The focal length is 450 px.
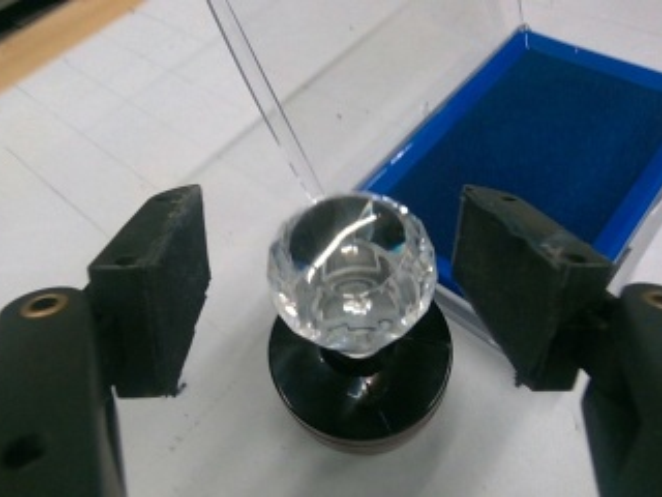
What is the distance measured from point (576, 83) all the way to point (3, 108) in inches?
11.59

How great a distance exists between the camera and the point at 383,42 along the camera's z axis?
0.244 metres

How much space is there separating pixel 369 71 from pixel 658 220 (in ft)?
0.469

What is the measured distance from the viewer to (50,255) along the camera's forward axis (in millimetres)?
184

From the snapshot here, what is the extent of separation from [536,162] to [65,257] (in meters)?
0.192

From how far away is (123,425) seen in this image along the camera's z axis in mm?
142

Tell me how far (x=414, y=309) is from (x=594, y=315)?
0.099 feet

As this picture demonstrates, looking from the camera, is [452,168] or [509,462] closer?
[509,462]

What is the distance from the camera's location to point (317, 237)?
0.087 m

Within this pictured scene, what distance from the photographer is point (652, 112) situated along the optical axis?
179 mm

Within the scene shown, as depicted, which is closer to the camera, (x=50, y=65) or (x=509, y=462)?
(x=509, y=462)

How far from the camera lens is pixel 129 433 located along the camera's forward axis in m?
0.141

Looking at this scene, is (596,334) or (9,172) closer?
(596,334)

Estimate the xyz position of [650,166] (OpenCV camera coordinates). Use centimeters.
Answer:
(11.3, -2.9, 16.4)

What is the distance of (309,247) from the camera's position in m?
0.089

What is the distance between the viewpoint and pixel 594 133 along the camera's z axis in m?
0.176

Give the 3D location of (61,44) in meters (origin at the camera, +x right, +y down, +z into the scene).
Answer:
(-0.181, -0.136, 0.289)

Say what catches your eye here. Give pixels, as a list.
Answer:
- faceted clear knob (352,272)
